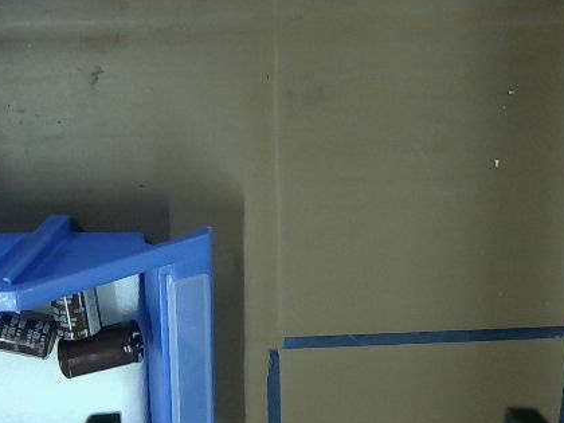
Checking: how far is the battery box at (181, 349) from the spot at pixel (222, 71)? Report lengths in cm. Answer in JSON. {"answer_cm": 18.8}
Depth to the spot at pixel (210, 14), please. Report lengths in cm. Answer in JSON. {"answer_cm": 41.2}
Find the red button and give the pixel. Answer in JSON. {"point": null}
